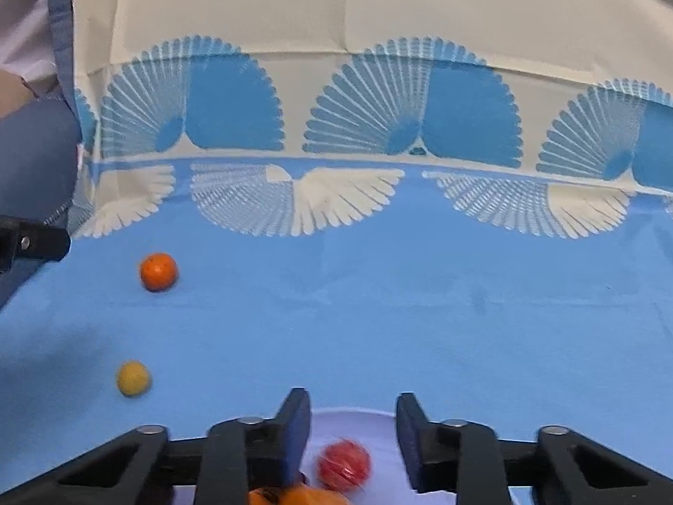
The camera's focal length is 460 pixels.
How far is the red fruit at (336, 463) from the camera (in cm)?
26.3
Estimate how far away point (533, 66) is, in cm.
49.2
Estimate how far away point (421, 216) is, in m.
0.491
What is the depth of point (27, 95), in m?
0.583
